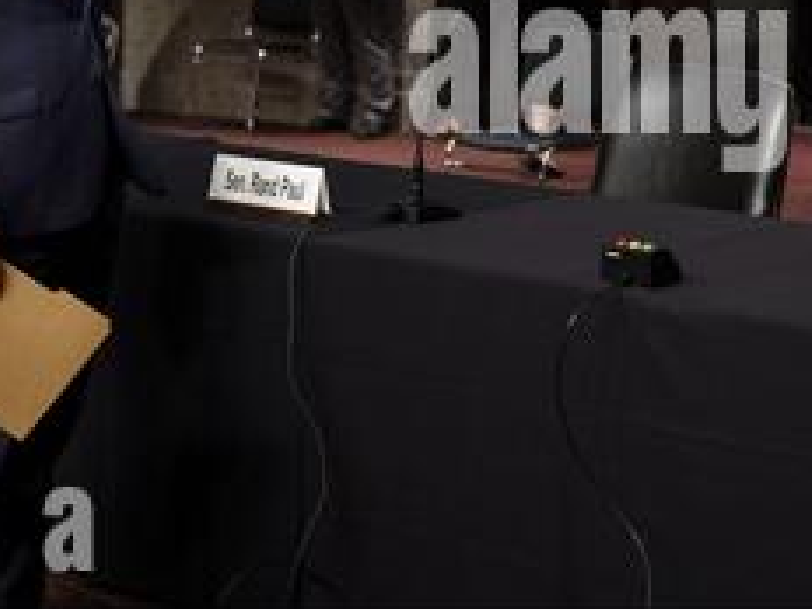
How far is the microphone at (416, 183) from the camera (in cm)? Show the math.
Opposite edges: (417, 131), (417, 224)
True size across the view ≈ 14.3 cm
Apparent size = 224 - 131 = 93 px
Focal length ≈ 2020 px
Distance = focal length · true size / apparent size = 2020 · 14.3 / 93 = 310.6 cm
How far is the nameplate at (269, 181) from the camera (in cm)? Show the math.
Opposite edges: (210, 174), (330, 194)
True size across the view ≈ 18.7 cm
Apparent size = √((330 - 210)² + (194 - 174)²) = 122 px
Distance = focal length · true size / apparent size = 2020 · 18.7 / 122 = 309.6 cm
